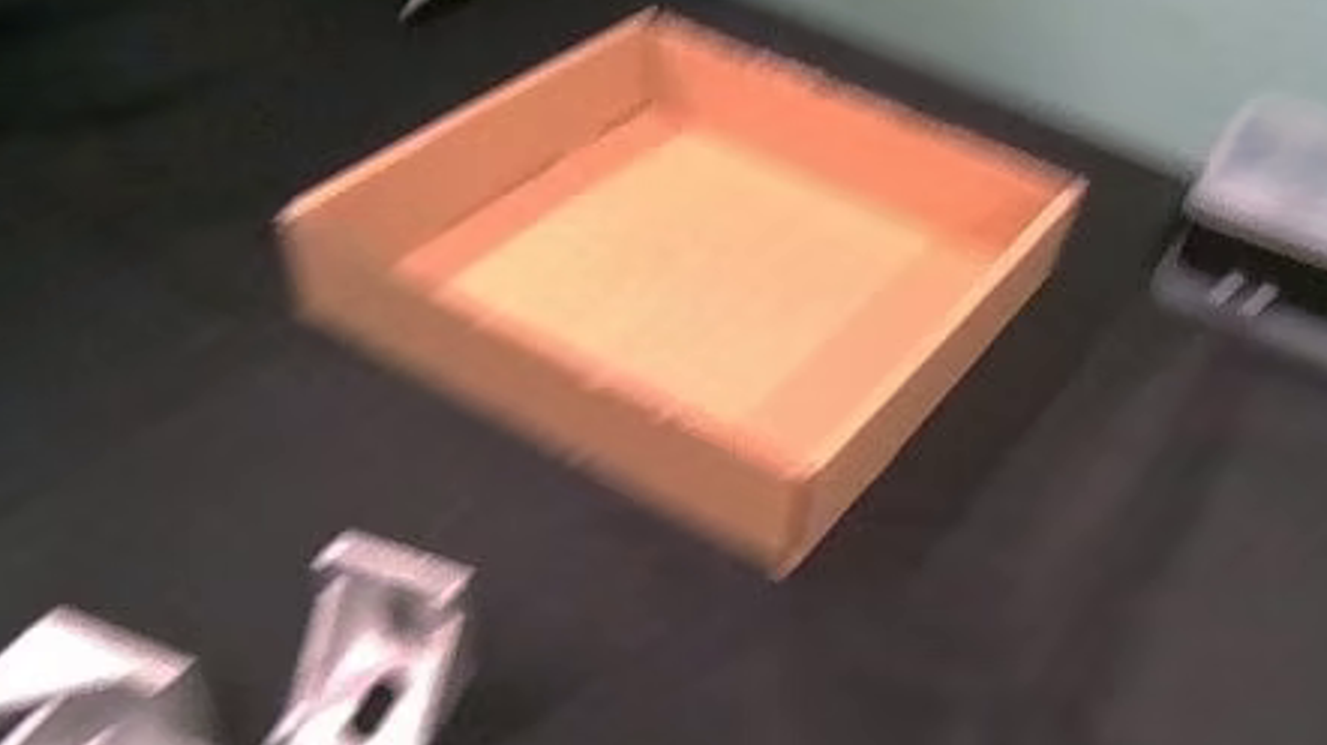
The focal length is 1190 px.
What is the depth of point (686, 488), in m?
0.35
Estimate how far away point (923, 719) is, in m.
0.32
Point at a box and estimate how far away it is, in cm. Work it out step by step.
Position in the image: (701, 262)
Opposite edges: (448, 117), (946, 388)
Span in pixels = √((946 − 448)² + (388 − 117)²) = 567 px
Actual span ≈ 20.6 cm
Depth = focal length × actual span / span in pixels = 1190 × 20.6 / 567 = 43.2 cm
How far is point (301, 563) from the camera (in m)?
0.33
